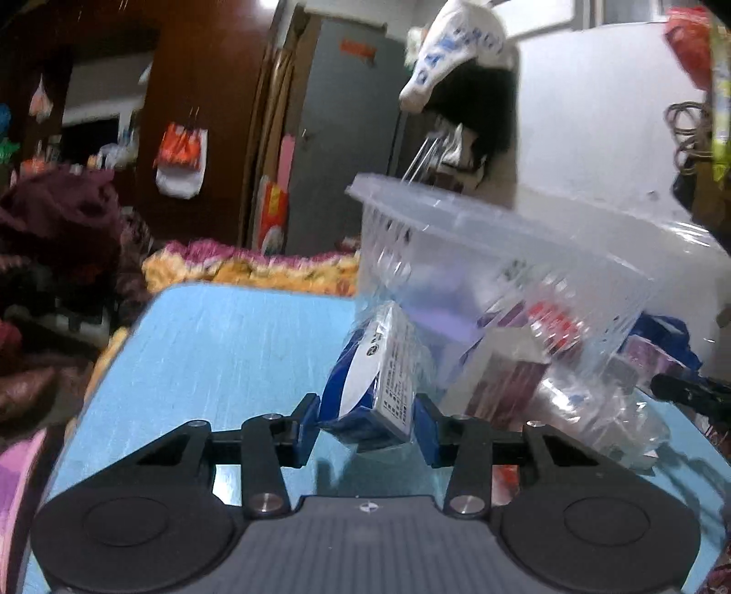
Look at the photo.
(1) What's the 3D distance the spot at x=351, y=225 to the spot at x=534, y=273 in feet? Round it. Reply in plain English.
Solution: Straight line: 8 feet.
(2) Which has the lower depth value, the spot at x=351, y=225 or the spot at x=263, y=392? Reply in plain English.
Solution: The spot at x=263, y=392, by the look of it.
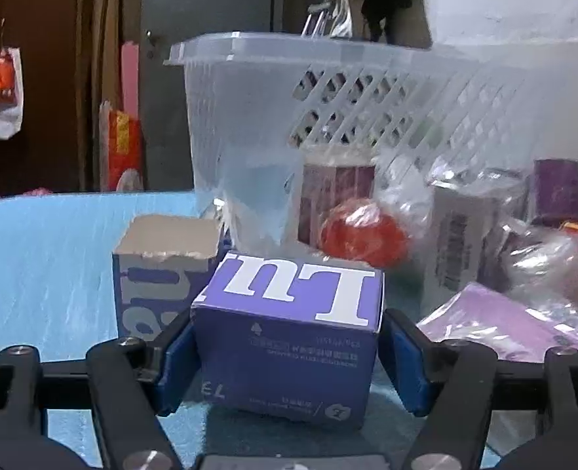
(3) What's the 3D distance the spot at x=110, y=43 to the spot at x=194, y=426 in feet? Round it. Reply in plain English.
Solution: Straight line: 9 feet.
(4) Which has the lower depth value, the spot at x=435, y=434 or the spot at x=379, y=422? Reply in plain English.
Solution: The spot at x=435, y=434, by the look of it.
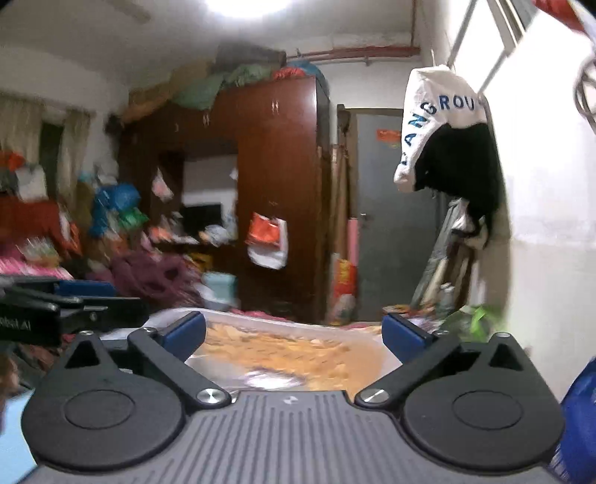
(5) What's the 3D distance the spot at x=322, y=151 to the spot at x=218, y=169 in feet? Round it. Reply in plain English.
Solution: Straight line: 4 feet.
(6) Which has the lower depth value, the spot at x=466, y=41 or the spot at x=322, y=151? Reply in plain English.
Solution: The spot at x=466, y=41, by the look of it.
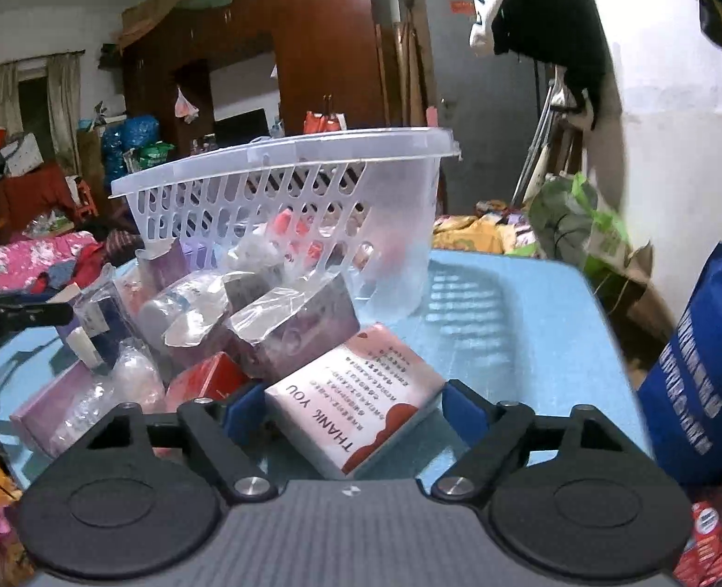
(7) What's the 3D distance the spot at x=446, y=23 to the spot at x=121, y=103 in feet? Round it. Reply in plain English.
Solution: Straight line: 11 feet.
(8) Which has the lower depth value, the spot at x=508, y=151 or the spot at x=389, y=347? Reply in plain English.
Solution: The spot at x=389, y=347, by the look of it.
